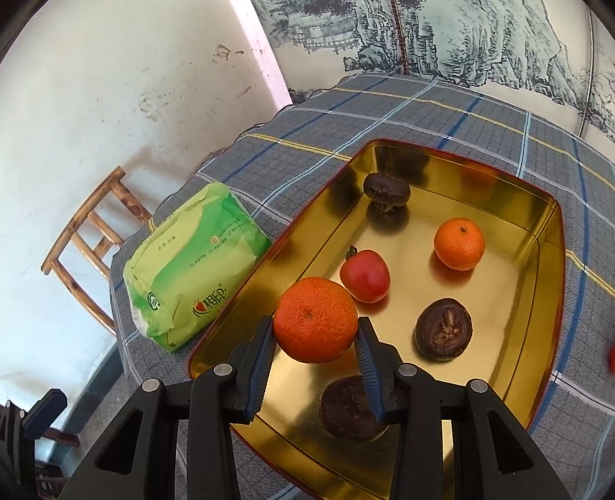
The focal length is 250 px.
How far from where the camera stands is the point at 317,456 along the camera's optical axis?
0.374ft

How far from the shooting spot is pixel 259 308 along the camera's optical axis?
162mm

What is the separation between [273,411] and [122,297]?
0.816 ft

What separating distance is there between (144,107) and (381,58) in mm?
739

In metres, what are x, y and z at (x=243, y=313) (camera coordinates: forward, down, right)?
(0.151, 0.041, -0.041)

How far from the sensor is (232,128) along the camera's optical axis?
84.9cm

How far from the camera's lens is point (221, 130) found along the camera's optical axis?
82.3 cm

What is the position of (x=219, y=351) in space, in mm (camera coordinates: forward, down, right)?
(141, 64, -56)

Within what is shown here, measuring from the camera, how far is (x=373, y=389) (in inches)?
2.87

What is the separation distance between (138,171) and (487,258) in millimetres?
933

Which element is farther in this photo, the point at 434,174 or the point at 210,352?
the point at 434,174

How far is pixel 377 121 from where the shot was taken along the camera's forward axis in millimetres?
315

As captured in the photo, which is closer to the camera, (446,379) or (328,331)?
(328,331)

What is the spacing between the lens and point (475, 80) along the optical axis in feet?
1.269

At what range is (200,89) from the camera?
2.224 feet

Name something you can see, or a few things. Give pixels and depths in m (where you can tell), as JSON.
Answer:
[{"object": "smaller mandarin", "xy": [459, 244], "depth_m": 0.143}, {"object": "red tomato-like fruit", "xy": [365, 275], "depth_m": 0.150}, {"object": "large mandarin", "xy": [314, 319], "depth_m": 0.102}, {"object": "plaid-clothed counter", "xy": [413, 103], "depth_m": 0.334}, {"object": "gold-lined tin", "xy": [549, 243]}]

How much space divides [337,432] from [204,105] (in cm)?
95.7

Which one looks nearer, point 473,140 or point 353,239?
point 353,239
